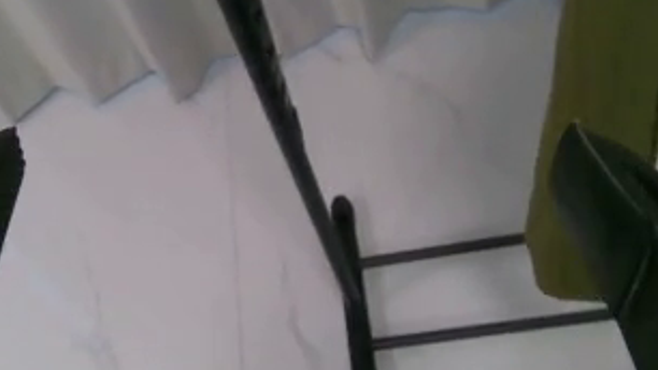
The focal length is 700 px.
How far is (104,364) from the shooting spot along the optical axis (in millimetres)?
1185

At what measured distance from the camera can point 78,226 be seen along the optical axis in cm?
133.6

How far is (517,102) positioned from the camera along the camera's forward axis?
4.373 ft

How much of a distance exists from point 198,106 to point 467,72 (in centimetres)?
54.1

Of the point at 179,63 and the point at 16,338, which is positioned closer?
the point at 16,338

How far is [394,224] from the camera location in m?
1.245

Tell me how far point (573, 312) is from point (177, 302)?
0.641 m

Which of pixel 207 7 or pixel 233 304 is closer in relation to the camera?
pixel 233 304

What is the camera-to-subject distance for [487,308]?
1.144 metres

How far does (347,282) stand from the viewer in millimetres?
1053

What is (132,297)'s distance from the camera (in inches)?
48.95

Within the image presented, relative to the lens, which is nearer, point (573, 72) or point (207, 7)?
point (573, 72)

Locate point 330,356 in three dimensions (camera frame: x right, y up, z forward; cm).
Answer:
(-0.2, -27.5, 114.2)

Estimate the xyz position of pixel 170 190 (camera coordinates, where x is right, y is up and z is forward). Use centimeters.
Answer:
(-31.2, -1.1, 134.9)

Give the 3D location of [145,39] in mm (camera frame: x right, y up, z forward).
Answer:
(-364, 288, 1344)

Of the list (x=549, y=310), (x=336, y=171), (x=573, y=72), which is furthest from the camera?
(x=336, y=171)

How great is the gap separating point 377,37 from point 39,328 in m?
0.862

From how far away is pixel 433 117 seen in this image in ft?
4.417

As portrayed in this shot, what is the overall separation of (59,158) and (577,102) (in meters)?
1.191

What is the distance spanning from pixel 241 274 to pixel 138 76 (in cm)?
54.0

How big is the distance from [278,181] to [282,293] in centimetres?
22.5

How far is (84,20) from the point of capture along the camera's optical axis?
4.401 ft

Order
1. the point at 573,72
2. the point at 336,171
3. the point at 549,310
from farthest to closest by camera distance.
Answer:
the point at 336,171 > the point at 549,310 > the point at 573,72
